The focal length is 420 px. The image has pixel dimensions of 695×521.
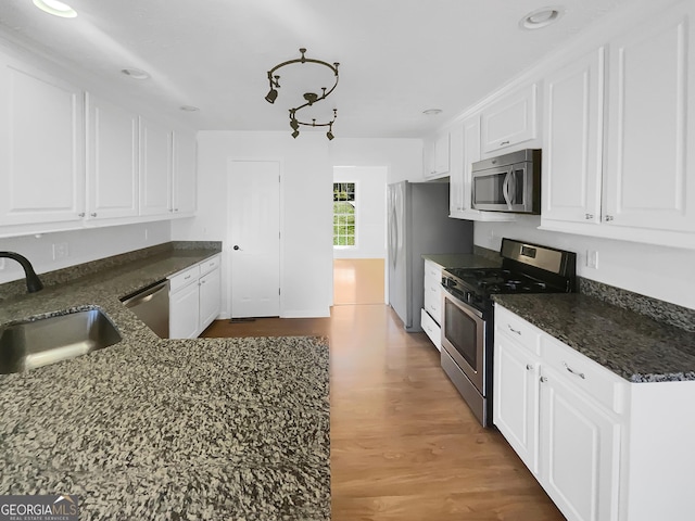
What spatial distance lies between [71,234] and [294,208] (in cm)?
269

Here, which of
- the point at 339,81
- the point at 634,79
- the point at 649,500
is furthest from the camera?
the point at 339,81

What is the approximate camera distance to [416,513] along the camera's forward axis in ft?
6.59

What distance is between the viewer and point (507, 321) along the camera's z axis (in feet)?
7.89

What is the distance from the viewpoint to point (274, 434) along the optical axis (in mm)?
951

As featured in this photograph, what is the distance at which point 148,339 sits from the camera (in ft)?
5.48

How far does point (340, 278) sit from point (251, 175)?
3.63m

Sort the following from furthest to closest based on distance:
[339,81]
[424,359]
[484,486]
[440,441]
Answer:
1. [424,359]
2. [339,81]
3. [440,441]
4. [484,486]

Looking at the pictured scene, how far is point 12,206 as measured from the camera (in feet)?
7.06

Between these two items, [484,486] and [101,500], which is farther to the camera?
[484,486]

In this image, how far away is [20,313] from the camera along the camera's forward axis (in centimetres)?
215

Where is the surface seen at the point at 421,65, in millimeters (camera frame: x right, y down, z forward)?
(486, -1273, 2775)

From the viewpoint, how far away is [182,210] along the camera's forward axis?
486cm

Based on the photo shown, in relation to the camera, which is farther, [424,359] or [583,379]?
[424,359]

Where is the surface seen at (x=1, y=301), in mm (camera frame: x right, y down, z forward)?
(-2022, 238, 2484)

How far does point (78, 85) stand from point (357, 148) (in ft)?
11.4

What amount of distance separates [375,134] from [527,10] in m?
3.39

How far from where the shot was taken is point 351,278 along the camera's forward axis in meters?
8.53

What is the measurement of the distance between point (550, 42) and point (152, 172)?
3395 mm

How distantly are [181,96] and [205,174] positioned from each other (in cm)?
185

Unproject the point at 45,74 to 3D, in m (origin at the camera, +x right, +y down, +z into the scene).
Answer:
(-1.72, -1.06, 2.42)

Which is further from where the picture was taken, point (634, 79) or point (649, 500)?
point (634, 79)

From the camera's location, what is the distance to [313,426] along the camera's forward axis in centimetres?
99
